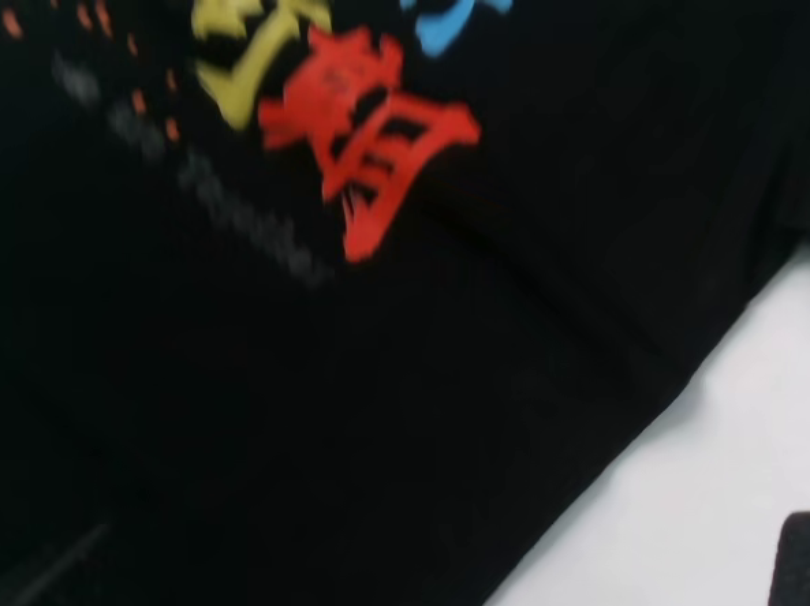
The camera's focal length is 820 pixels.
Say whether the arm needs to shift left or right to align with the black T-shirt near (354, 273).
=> left
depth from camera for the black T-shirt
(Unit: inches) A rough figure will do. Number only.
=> 11
